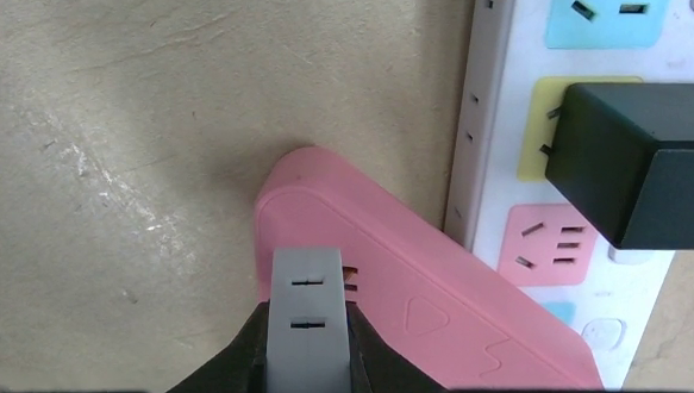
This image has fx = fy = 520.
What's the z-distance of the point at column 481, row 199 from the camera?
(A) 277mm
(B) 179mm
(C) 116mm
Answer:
(B)
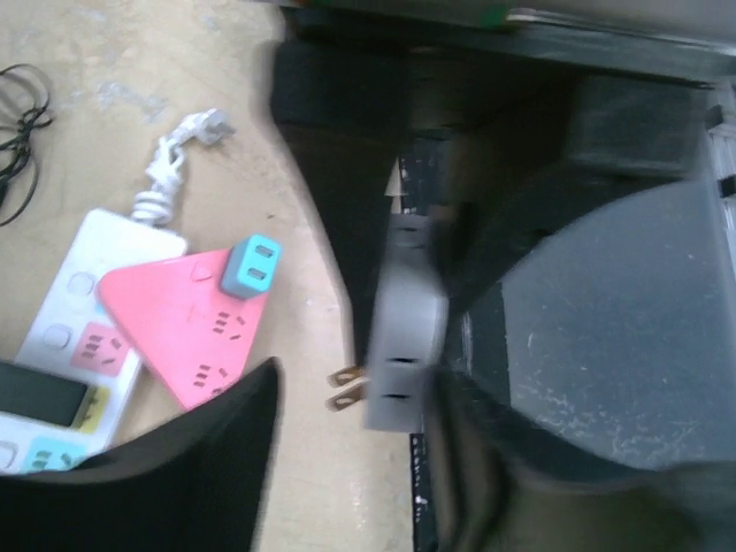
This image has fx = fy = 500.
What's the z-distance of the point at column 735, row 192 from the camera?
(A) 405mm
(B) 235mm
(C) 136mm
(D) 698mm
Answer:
(D)
